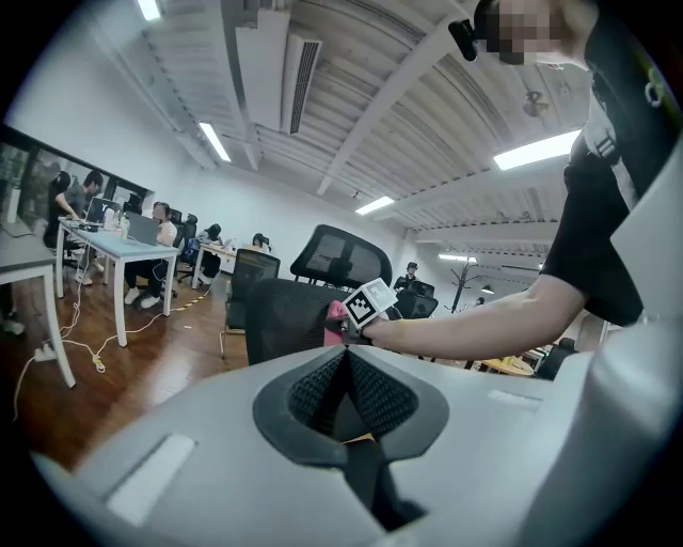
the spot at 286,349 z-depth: 0.36 meters
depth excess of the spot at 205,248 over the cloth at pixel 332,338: 1.63 meters
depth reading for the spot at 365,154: 2.26 meters
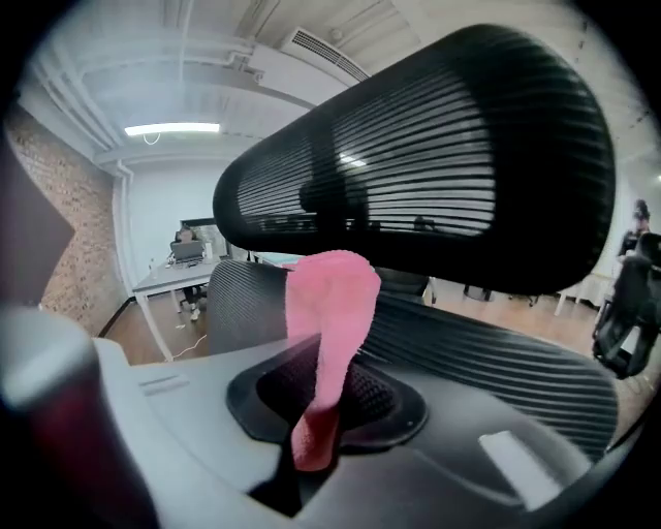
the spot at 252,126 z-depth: 2.12 meters
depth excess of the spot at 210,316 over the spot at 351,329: 0.14 meters
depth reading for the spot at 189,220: 2.33 meters
